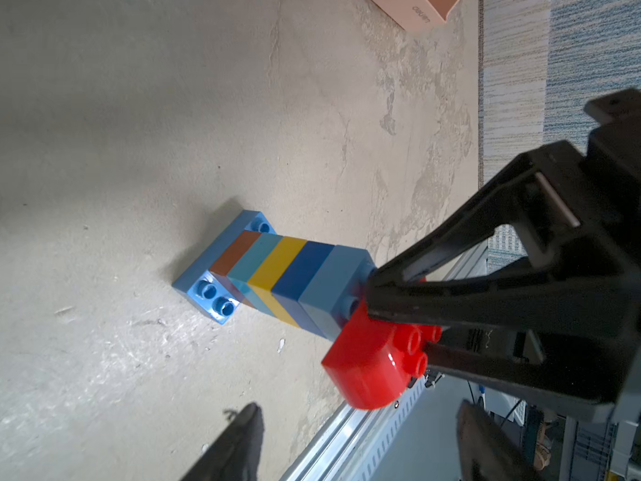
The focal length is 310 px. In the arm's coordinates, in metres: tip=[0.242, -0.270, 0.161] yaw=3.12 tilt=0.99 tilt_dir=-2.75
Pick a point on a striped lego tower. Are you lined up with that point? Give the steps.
Striped lego tower: at (284, 277)
Where the gripper would land if lowered vertically: (165, 320)
Offset right in the picture ≈ 0.024 m
Offset up in the picture ≈ 0.029 m
Picture right, in the arm's axes = (cos(yaw), sin(yaw)) = (cos(3.12), sin(3.12)) = (-1.000, 0.022)
Picture up, in the arm's axes = (-sin(yaw), cos(yaw)) = (-0.022, -1.000)
Move = offset right * picture right + offset up * picture up = 0.024 * (-1.000, 0.022) + 0.029 * (-0.022, -1.000) = (-0.025, -0.028) m
New position = tip + move = (0.242, -0.270) + (-0.025, -0.028) = (0.217, -0.298) m
Length of the move = sqrt((-0.025)^2 + (-0.028)^2) = 0.038 m
Lined up (within 0.02 m)? 0.038 >= 0.02, so no
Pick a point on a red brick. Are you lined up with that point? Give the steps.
Red brick: at (370, 363)
Where the gripper would land if lowered vertically: (165, 320)
Offset right in the picture ≈ 0.012 m
Offset up in the picture ≈ 0.010 m (measured in the arm's xy plane; from this camera angle, the point appears below the landing spot)
Picture right, in the arm's axes = (cos(yaw), sin(yaw)) = (cos(3.12), sin(3.12)) = (-1.000, 0.022)
Picture up, in the arm's axes = (-sin(yaw), cos(yaw)) = (-0.022, -1.000)
Move = offset right * picture right + offset up * picture up = 0.012 * (-1.000, 0.022) + 0.010 * (-0.022, -1.000) = (-0.012, -0.010) m
New position = tip + move = (0.242, -0.270) + (-0.012, -0.010) = (0.230, -0.280) m
Length of the move = sqrt((-0.012)^2 + (-0.010)^2) = 0.016 m
Lined up (within 0.02 m)? 0.016 < 0.02, so yes
